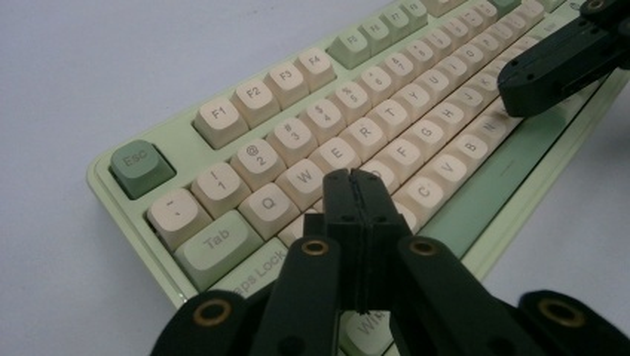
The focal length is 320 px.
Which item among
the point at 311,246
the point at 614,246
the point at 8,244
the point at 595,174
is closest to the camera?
the point at 311,246

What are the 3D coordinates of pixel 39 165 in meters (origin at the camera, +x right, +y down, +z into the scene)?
(-0.140, -0.007, 0.162)

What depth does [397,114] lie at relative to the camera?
0.516 ft

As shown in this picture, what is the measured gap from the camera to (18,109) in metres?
0.181

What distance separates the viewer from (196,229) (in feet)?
0.389

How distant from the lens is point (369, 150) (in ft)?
0.481

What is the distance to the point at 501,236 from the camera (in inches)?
5.30

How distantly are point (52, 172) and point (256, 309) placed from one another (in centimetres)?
15.8

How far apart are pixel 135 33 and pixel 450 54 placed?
0.211m

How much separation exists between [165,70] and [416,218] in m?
0.180

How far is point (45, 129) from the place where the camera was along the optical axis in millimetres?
174

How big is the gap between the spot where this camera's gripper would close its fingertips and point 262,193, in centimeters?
3.4

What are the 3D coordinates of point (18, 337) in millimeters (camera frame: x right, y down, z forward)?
(-112, 60, 121)

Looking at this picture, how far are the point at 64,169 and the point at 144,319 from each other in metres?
0.091

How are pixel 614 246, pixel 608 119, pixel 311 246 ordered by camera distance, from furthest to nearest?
pixel 608 119, pixel 614 246, pixel 311 246

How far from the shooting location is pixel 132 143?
0.412ft

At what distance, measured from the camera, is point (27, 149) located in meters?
0.167

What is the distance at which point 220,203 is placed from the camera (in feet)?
0.402

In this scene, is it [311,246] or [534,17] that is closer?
[311,246]

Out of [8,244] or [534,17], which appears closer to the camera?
[8,244]

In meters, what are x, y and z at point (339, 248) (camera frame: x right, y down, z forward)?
(0.005, 0.015, 0.068)

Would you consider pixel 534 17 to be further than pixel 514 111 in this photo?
Yes

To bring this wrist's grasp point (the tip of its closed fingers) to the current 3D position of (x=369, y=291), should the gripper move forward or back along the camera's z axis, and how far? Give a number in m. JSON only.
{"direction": "back", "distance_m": 0.040}

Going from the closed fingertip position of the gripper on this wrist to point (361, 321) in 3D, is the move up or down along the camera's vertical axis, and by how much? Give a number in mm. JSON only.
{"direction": "down", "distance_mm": 38}

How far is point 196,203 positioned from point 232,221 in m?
0.015

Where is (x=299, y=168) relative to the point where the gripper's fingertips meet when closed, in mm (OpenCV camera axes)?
(-16, -12, 22)
